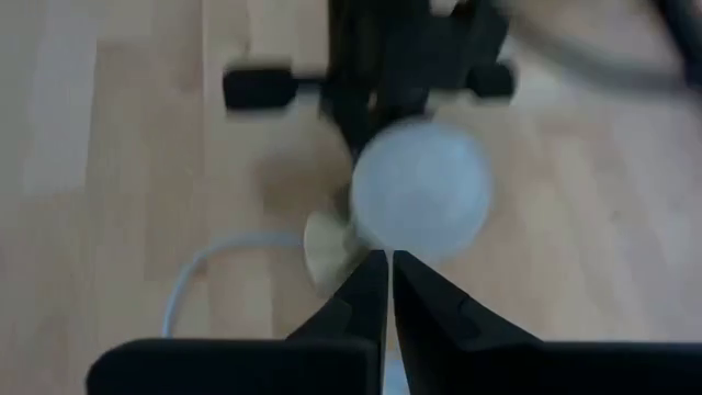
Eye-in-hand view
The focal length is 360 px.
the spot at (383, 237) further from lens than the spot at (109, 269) No
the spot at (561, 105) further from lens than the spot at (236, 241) Yes
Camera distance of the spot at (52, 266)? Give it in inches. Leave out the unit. 9.6
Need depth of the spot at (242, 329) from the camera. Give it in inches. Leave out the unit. 9.8
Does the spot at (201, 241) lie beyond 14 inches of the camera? No
